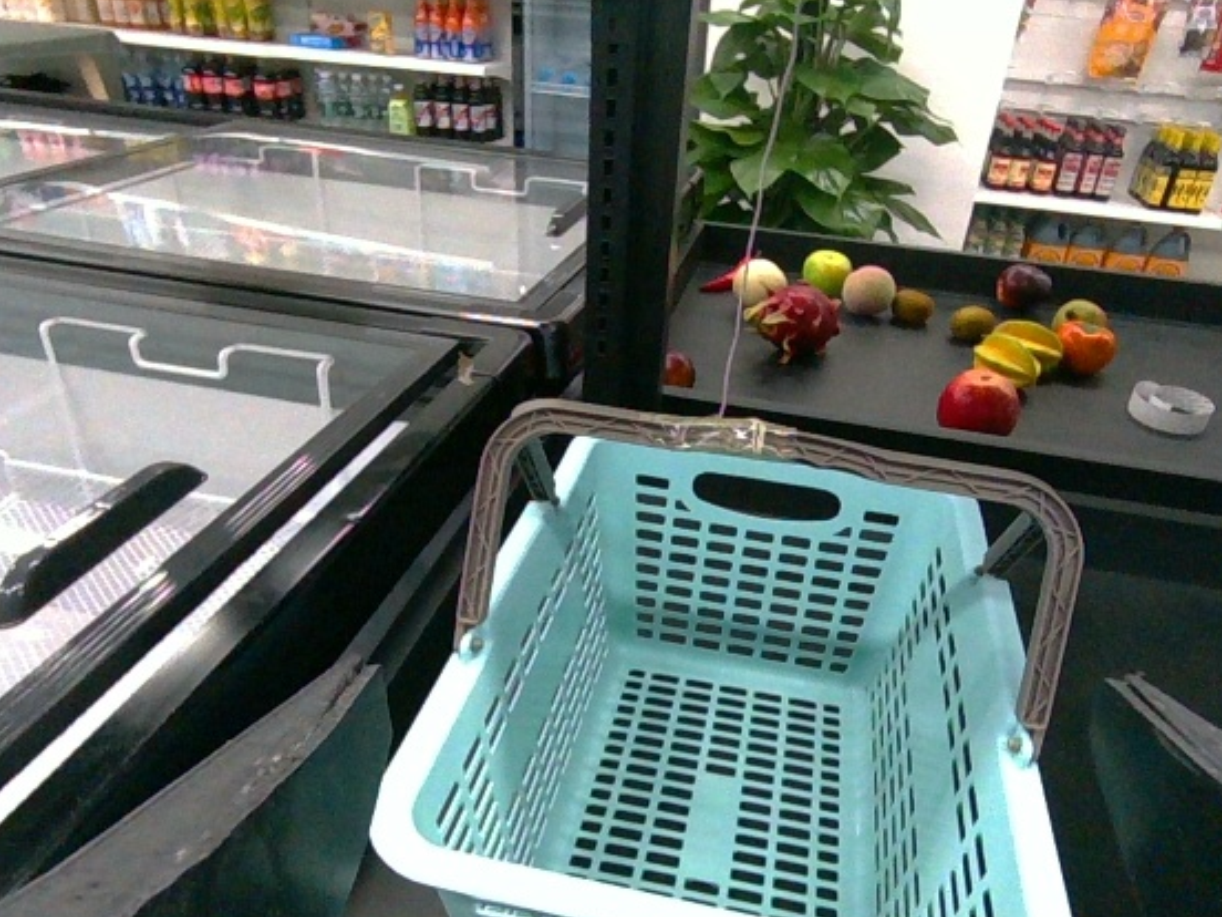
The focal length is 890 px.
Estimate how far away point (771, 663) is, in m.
0.73
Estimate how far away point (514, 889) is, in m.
0.34
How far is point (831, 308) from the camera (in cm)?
127.3
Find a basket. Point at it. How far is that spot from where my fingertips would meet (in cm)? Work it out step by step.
Where the fingertips would meet: pixel (741, 690), depth ≈ 10.2 cm
Basket: pixel (946, 718), depth ≈ 50.5 cm
Ahead = object depth - fingertip depth = 50.5 - 10.2 = 40.3 cm
Right of the fingertips ≈ 15.8 cm
Down from the fingertips ≈ 9.0 cm
Total distance = √(ahead² + right² + down²) = √(40.3² + 15.8² + 9.0²) = 44.2 cm
